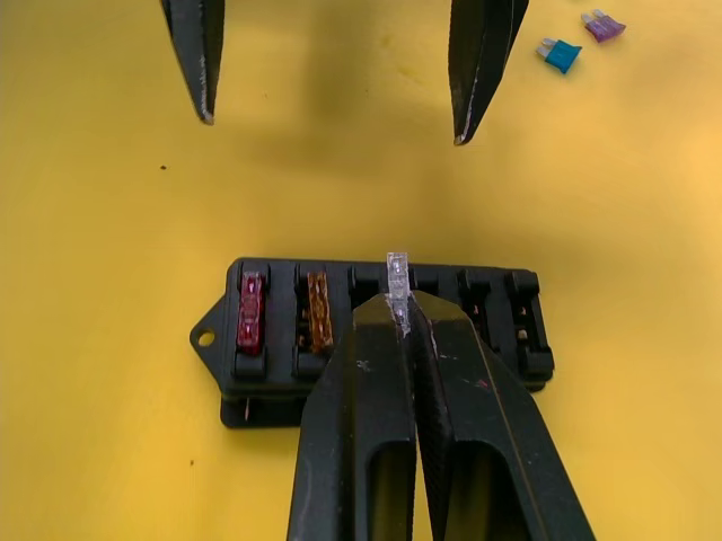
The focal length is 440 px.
From the purple fuse at pixel (604,25), how far is the teal fuse at pixel (561,54)? [meters] Number only. -> 0.04
Report the depth value at the teal fuse at pixel (561,54). [meters] Number only. -> 0.20
Range to point (225,377)? [meters] Number only. -> 0.11
does the purple fuse at pixel (604,25) exceed 0.29 m in distance from the camera
Yes or no? -> no
Need to know the nearer one: point (331,216) or point (331,290). -> point (331,290)
